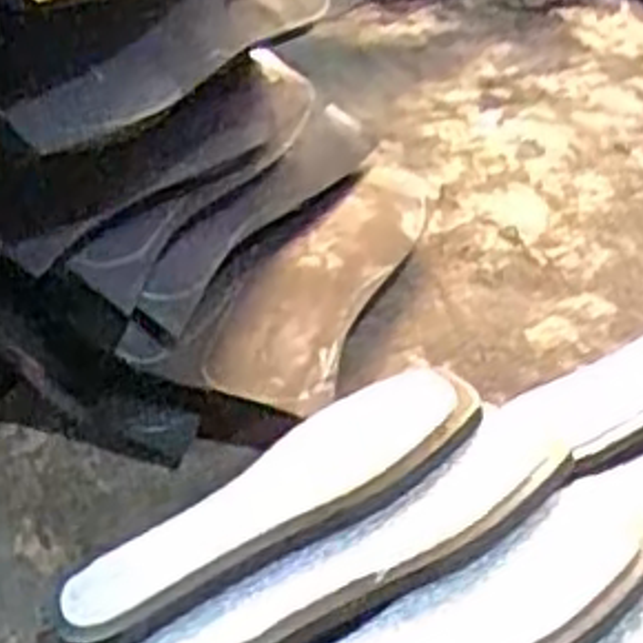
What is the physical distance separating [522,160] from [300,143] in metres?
0.213

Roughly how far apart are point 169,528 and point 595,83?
2.099 ft

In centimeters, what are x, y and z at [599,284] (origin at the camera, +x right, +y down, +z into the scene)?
(18.4, -2.4, 82.7)

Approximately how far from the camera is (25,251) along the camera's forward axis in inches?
27.89

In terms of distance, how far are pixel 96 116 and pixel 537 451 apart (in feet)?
0.923

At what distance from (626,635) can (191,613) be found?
7.66 inches

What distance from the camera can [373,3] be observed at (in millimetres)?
1159

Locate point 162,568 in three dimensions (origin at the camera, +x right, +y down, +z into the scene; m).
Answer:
(-0.075, 0.117, 0.582)

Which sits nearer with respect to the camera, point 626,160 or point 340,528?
point 340,528

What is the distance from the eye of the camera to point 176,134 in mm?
748

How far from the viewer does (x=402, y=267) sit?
0.813 metres

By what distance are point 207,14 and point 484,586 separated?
0.383 m

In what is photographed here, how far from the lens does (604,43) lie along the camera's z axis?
3.748 feet

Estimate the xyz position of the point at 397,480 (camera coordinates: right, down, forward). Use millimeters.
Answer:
(36, 75, 584)

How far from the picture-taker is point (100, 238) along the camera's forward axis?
69.5 centimetres

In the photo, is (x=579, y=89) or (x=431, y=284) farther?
(x=579, y=89)

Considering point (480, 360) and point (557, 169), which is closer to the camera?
point (480, 360)

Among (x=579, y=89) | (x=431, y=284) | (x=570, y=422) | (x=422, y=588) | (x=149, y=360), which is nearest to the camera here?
(x=422, y=588)

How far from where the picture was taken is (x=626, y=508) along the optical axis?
56.6 centimetres

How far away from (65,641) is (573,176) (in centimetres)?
54.3

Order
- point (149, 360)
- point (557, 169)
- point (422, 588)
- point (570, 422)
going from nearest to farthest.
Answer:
point (422, 588)
point (570, 422)
point (149, 360)
point (557, 169)

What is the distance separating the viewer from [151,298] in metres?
0.720

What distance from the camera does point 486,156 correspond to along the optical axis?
3.183 feet
